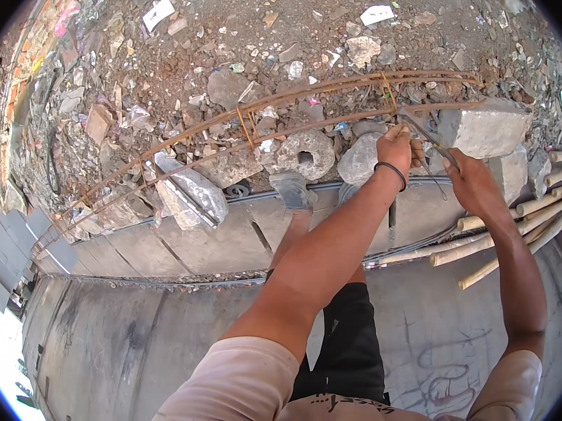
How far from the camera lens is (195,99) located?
46.8 cm

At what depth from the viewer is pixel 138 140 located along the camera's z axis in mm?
595

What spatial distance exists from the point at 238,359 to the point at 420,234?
3.545 feet

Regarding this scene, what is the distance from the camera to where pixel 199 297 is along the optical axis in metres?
1.468

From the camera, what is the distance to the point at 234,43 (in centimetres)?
35.5

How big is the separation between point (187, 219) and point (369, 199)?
643 millimetres

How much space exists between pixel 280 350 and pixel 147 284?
1.977 meters

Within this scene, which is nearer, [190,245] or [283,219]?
[283,219]

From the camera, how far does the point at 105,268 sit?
1.633m

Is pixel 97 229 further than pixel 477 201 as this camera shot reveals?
Yes

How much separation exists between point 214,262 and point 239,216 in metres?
0.442

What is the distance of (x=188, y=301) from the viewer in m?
1.469

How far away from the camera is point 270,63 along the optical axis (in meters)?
0.384

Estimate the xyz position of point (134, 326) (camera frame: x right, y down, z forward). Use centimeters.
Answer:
(-131.5, 102.6, 138.5)

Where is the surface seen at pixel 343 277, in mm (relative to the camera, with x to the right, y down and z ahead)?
(82, 88, 265)

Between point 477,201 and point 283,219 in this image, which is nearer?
point 477,201

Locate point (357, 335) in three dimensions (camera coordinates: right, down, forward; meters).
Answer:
(0.197, 0.320, 0.461)

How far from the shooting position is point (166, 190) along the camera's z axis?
64.2cm

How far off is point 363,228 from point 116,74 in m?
0.780

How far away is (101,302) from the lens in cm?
181.6

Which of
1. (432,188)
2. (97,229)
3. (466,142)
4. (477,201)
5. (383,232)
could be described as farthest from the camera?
(97,229)

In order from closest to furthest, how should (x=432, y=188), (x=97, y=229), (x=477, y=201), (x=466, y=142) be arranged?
(x=477, y=201)
(x=466, y=142)
(x=432, y=188)
(x=97, y=229)

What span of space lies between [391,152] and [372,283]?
0.982 metres
